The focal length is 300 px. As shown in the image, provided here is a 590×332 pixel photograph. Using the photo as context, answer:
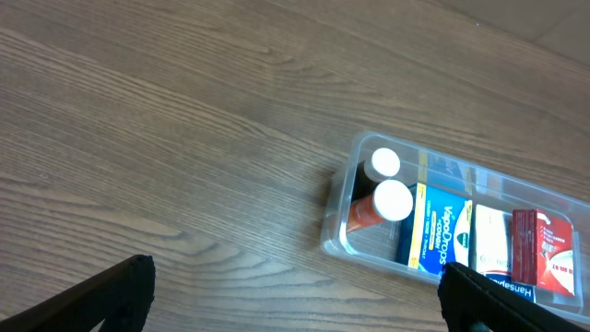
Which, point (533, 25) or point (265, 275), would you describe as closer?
point (265, 275)

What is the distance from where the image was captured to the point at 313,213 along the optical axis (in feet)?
1.227

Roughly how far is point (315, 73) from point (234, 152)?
175mm

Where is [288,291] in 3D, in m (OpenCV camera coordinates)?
(-0.009, 0.141, 0.337)

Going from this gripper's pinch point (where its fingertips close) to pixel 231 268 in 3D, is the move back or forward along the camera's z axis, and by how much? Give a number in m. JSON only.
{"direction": "forward", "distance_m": 0.237}

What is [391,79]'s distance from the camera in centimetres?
47.3

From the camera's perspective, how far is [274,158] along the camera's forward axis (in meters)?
0.387

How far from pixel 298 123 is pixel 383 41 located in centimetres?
22.5

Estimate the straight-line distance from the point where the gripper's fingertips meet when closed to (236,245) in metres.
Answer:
0.261

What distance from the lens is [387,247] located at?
1.242 feet

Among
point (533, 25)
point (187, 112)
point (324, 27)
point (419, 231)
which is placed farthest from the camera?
point (533, 25)

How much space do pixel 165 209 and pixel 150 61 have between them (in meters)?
0.201

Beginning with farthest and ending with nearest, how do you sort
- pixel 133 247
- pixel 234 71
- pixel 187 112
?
pixel 234 71 > pixel 187 112 > pixel 133 247

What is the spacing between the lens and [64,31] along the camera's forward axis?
0.380 metres

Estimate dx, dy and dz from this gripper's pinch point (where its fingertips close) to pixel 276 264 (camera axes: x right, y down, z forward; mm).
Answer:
(-22, 78, 249)

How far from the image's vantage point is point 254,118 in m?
0.399

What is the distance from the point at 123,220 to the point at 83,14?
287 millimetres

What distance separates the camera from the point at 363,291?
35.6cm

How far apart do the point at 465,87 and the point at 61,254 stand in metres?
0.605

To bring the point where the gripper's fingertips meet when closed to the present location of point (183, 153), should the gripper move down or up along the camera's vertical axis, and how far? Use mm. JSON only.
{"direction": "up", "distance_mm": 50}

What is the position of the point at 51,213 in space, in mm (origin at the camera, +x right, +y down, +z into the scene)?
(-257, 49, 311)

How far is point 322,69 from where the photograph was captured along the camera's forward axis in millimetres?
450

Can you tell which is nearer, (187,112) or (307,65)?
(187,112)

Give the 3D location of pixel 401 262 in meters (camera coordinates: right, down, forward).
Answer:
(0.126, 0.115, 0.359)

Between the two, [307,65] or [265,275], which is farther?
[307,65]

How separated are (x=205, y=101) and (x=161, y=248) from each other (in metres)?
0.188

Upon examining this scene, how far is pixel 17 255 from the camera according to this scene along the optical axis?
293mm
